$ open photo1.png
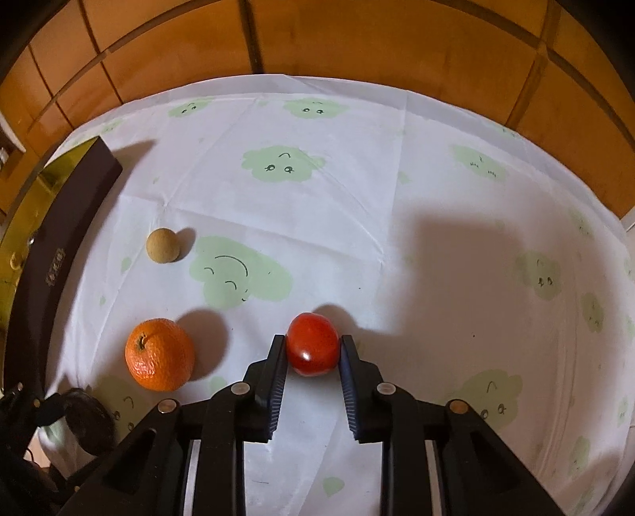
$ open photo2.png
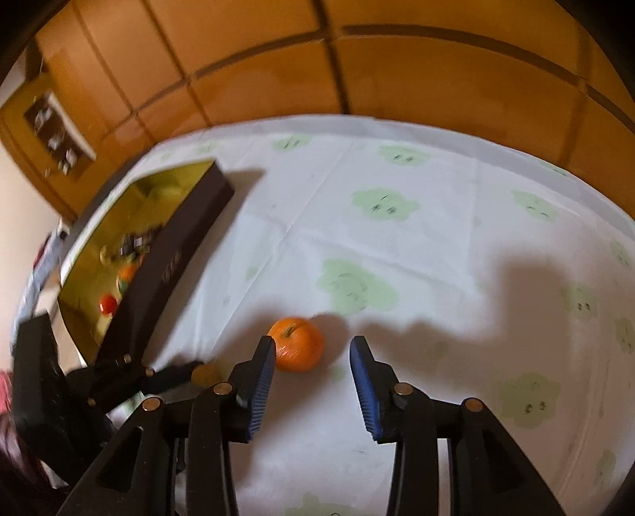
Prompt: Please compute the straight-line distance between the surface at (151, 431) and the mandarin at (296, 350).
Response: about 10.5 cm

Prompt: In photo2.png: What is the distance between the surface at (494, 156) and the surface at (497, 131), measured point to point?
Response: about 6.7 cm

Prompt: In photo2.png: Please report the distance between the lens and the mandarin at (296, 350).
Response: about 14.8 cm

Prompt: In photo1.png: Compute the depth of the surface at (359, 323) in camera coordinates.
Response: about 13.1 cm

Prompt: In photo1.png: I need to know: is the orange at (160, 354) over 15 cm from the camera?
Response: no

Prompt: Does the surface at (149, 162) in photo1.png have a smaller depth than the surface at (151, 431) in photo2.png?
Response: no

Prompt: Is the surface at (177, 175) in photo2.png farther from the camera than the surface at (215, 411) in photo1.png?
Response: yes

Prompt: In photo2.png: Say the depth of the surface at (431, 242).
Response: about 19.8 cm

